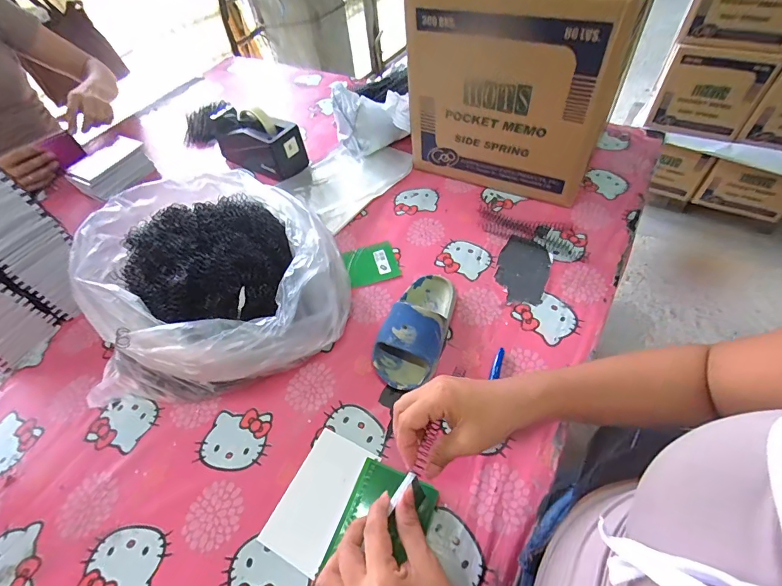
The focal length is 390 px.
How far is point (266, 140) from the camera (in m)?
0.755
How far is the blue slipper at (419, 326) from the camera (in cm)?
51.6
